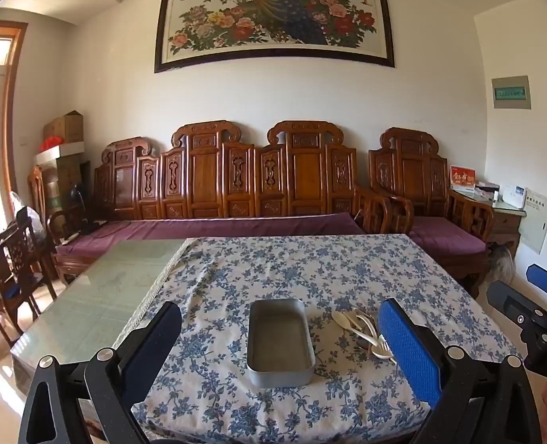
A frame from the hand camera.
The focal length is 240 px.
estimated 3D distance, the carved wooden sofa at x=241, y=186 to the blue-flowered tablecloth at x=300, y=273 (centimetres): 101.6
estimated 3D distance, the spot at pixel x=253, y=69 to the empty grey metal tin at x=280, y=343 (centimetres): 167.0
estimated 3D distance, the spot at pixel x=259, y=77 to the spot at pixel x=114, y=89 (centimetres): 121.9
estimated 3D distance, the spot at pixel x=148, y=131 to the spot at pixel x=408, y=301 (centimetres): 192.1
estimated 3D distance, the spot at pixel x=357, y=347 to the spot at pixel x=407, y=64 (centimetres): 194.7
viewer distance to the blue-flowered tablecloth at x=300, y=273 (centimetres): 74.2
